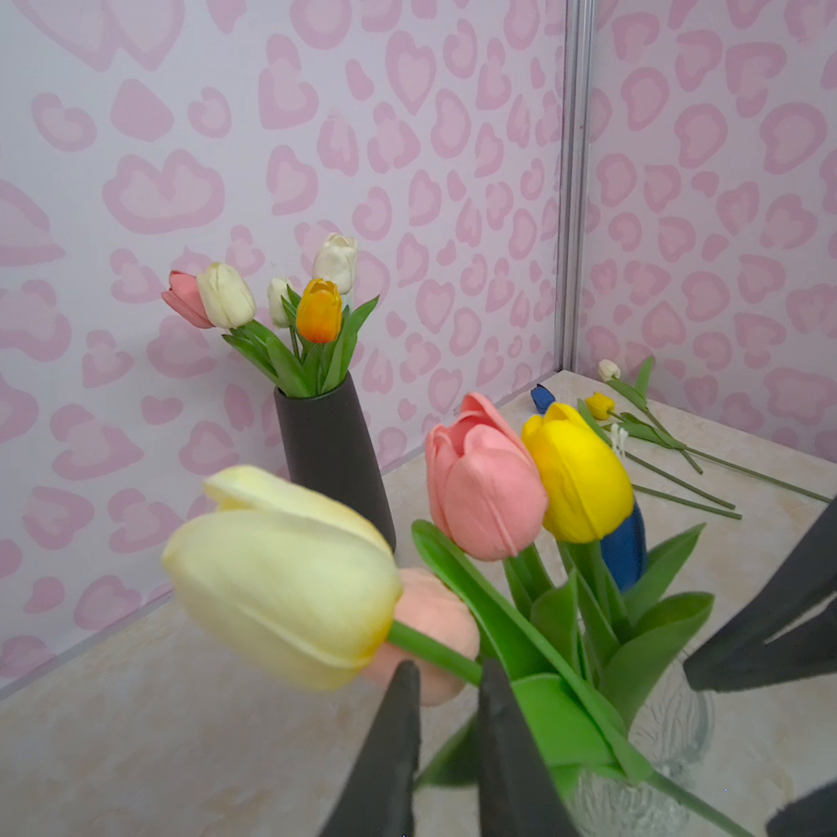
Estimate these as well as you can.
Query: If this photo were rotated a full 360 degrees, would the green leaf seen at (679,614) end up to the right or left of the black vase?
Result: right
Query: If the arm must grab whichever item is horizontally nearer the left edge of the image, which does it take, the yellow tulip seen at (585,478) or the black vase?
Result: the black vase
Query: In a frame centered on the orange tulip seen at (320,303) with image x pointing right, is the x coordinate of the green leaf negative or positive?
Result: positive
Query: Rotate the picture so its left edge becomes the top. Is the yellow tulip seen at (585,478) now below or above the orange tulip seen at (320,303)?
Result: below
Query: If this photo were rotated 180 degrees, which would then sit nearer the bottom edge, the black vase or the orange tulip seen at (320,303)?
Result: the orange tulip
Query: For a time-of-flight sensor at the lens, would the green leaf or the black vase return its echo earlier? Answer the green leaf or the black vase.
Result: the green leaf
